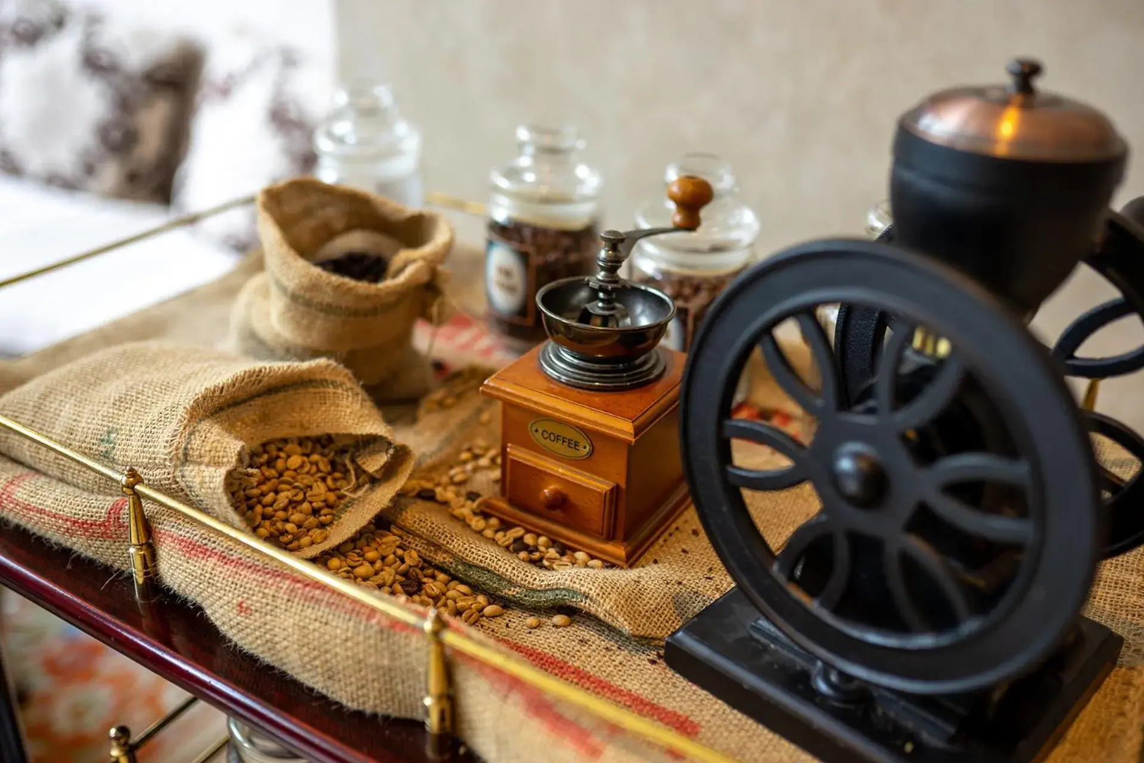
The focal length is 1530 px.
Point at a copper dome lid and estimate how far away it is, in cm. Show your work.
Pixel: (1016, 123)
Opposite edges: (908, 111), (1124, 141)
Apparent span = √((1124 - 908)² + (141 - 111)²) = 218 px
Physical span ≈ 11.2 cm
Depth = focal length × physical span / apparent span = 1530 × 11.2 / 218 = 78.6 cm
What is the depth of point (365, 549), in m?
1.03
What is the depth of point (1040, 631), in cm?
79.7
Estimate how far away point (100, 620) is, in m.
0.98
